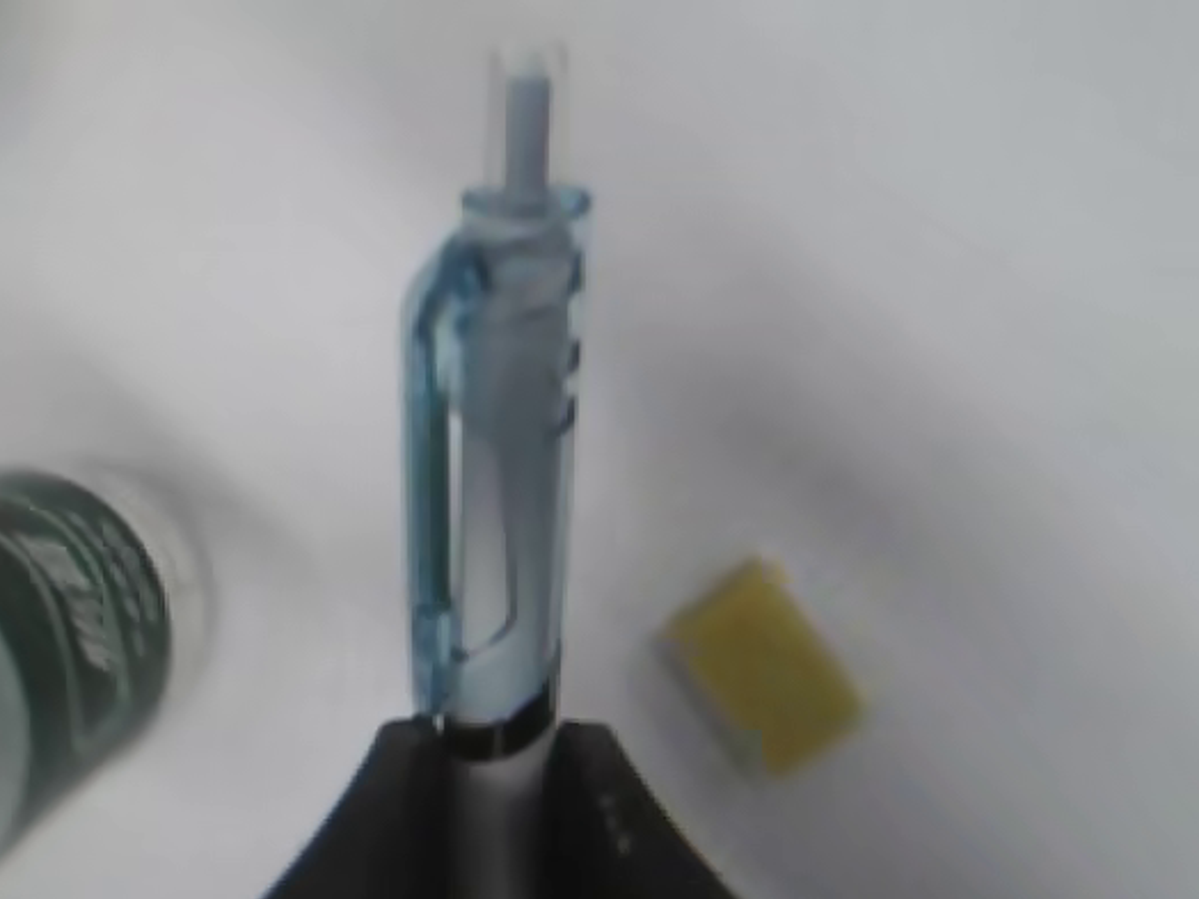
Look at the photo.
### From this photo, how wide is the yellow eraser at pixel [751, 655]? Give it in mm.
About 25 millimetres

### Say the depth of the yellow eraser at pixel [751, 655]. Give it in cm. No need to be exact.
About 21 centimetres

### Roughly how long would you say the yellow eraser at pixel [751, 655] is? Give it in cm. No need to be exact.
About 4 centimetres

